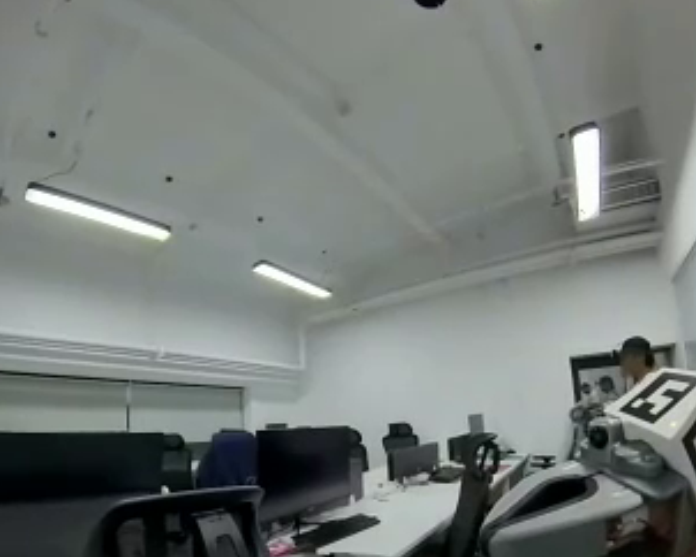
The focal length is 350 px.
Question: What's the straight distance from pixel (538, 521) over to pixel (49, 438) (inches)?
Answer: 55.7in

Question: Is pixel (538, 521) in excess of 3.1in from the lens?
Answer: yes

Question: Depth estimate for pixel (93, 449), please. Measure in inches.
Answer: 38.5in

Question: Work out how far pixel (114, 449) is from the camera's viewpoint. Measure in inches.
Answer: 40.8in

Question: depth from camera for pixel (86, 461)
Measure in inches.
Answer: 37.1in

